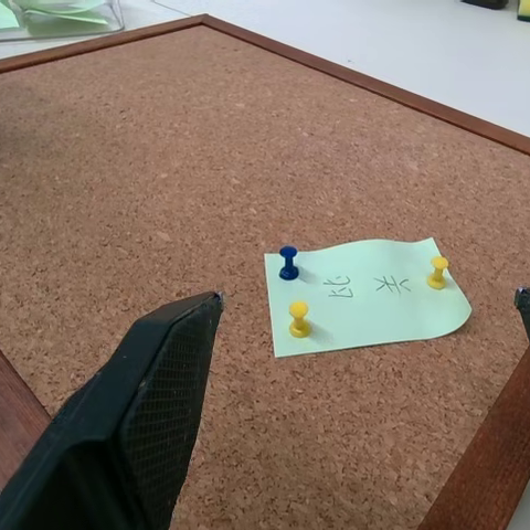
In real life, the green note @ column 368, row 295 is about 75 mm long.
